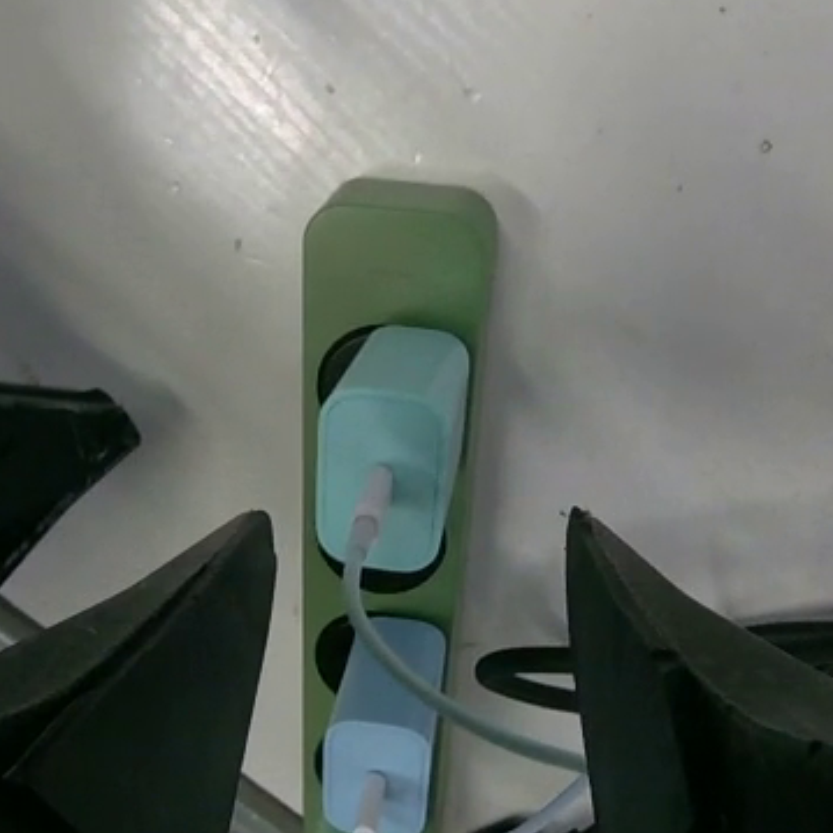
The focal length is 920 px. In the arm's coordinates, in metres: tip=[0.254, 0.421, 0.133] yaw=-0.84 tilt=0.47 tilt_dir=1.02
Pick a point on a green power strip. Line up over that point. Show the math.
Green power strip: pixel (400, 254)
Where the gripper would land: (454, 418)
Gap right in the image: about -0.020 m
Gap up in the image: about 0.023 m
Image right, in the arm's axes = (cos(yaw), sin(yaw)) = (cos(-0.84), sin(-0.84)) = (0.667, -0.745)
Image up, in the arm's axes = (-sin(yaw), cos(yaw)) = (0.745, 0.667)
Move = gap right * image right + gap up * image up = -0.020 * (0.667, -0.745) + 0.023 * (0.745, 0.667) = (0.004, 0.030) m
Target = tip + move = (0.254, 0.421) + (0.004, 0.030) = (0.258, 0.451) m
Distance to move = sqrt(0.004^2 + 0.030^2) = 0.030 m
Lined up before moving (within 0.02 m)? 0.030 >= 0.02, so no
